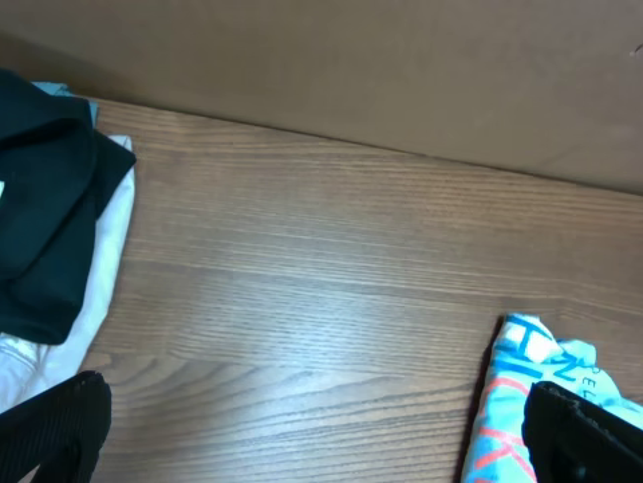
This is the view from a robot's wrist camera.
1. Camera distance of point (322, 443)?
Approximately 41.5 cm.
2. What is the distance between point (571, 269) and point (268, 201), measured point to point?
Approximately 37.7 cm.
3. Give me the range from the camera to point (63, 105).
Approximately 30.0 cm.
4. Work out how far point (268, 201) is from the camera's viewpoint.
Approximately 46.6 cm.
